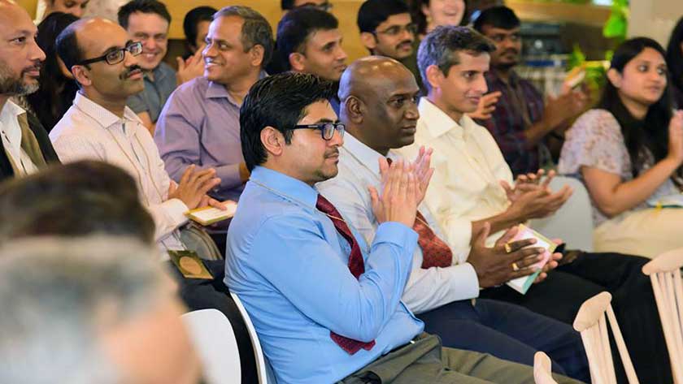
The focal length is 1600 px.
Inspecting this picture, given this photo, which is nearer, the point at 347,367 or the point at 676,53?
the point at 347,367

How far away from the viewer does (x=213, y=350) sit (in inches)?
138

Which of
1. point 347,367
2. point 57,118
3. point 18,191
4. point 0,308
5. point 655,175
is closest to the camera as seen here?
point 0,308

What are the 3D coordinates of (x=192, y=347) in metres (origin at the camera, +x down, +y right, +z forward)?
(0.14, -0.13, 1.44)

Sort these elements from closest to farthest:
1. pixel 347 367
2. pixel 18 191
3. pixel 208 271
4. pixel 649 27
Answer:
pixel 18 191 < pixel 347 367 < pixel 208 271 < pixel 649 27

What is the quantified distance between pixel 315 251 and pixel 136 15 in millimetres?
3523

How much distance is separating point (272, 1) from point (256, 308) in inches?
183

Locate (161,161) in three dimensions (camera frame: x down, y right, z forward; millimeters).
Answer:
(-102, -595, 5291)

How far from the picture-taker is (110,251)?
1.30m

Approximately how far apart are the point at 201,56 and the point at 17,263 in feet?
19.1

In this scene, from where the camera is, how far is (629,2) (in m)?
11.2

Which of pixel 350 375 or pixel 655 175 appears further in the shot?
pixel 655 175

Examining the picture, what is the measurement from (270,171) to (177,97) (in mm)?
2209

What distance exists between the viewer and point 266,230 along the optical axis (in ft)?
11.6

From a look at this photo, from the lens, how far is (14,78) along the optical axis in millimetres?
4260

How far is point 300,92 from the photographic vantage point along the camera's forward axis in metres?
3.95

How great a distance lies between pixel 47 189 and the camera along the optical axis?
147 cm

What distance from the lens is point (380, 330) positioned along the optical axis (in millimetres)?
3635

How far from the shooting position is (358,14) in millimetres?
7794

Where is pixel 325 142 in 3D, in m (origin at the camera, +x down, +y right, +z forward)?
(-0.12, -0.04, 3.94)

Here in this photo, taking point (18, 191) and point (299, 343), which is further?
point (299, 343)

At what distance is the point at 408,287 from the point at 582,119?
2.57 metres

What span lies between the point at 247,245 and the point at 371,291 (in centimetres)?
30
